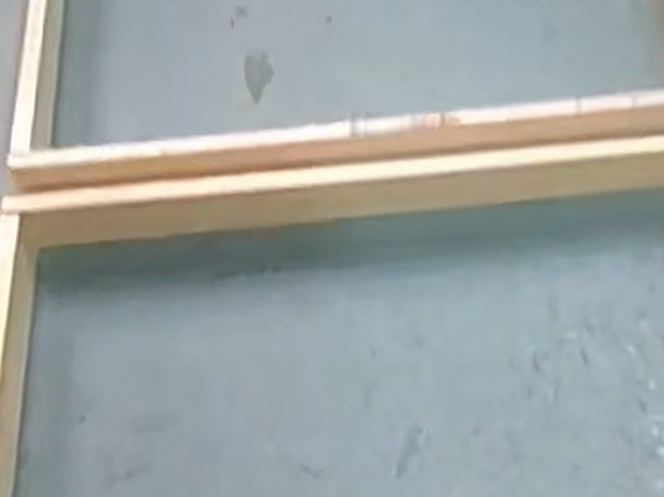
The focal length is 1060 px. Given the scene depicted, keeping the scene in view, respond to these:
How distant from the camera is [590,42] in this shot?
24.89 inches

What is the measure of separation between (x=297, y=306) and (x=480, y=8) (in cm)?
24.3

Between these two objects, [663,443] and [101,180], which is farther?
[101,180]

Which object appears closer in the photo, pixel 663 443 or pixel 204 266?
pixel 663 443

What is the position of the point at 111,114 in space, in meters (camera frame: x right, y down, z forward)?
(-0.119, -0.074, 0.593)

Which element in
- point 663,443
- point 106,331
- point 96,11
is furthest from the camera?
point 96,11

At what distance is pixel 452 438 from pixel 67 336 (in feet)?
0.625

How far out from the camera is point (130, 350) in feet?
1.712

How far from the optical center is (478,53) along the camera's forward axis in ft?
2.086

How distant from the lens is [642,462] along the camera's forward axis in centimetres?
47.1

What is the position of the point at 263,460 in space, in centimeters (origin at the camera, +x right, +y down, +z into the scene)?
(-2.9, 9.5, 48.8)

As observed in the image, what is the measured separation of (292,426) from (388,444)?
45mm

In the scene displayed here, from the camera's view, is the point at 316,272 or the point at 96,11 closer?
the point at 316,272

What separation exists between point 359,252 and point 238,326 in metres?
0.071

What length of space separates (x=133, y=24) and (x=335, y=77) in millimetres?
121

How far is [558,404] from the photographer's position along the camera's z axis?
49.0 centimetres

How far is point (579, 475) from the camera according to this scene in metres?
0.470

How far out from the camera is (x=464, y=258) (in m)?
0.536

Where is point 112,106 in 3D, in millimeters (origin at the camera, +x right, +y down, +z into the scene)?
(-119, -78, 597)

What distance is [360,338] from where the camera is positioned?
1.696 ft

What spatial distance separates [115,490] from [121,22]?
0.279 metres

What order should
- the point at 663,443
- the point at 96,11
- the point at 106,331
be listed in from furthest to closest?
the point at 96,11
the point at 106,331
the point at 663,443

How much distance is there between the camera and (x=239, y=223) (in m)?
0.551
